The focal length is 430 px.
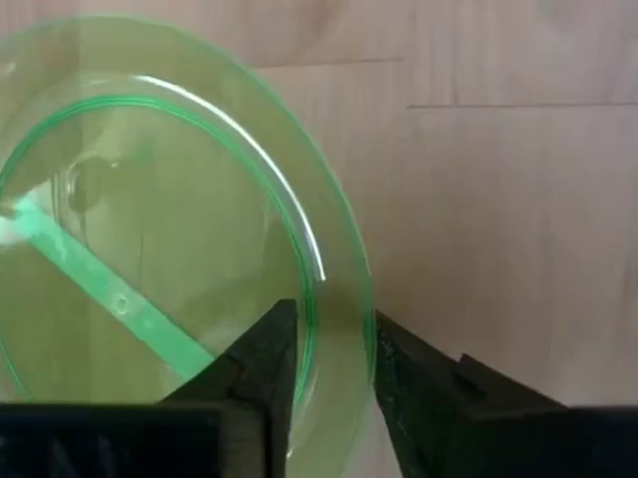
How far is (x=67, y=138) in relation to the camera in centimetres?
12.3

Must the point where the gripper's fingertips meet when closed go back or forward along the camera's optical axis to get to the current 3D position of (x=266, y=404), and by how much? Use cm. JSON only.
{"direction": "back", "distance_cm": 5.0}

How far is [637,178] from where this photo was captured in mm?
90

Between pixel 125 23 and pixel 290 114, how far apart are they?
5.5 centimetres

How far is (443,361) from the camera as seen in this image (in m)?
0.07

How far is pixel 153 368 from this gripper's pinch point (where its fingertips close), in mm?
56

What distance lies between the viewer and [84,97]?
11.8 cm

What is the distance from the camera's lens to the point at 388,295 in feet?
0.34

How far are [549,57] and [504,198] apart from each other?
2.9 centimetres

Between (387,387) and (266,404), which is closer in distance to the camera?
(266,404)

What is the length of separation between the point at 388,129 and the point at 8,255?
0.417 ft

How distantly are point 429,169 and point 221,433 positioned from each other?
0.08 metres

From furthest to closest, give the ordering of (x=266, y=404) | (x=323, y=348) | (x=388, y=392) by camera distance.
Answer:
(x=323, y=348) → (x=388, y=392) → (x=266, y=404)

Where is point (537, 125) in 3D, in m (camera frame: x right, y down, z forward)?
(0.045, -0.024, 0.094)

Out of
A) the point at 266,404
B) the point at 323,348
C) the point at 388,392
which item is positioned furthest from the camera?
the point at 323,348

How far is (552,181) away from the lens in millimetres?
94

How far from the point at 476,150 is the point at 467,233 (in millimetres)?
18

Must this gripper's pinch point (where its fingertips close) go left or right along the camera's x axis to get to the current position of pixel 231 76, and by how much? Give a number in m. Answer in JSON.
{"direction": "left", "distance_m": 0.023}

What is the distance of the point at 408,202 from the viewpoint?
10.1cm

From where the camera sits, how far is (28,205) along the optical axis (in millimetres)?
130

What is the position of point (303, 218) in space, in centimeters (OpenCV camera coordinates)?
(-0.4, -0.5, 10.7)

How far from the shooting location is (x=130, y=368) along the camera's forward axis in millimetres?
125

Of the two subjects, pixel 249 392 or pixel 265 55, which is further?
pixel 265 55

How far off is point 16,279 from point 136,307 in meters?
0.05

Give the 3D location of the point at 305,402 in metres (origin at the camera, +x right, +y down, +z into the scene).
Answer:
(-0.004, 0.044, 0.114)

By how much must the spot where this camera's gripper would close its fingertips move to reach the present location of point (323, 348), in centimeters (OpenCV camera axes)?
(0.0, 0.9, 0.1)

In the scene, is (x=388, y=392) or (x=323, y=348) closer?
(x=388, y=392)
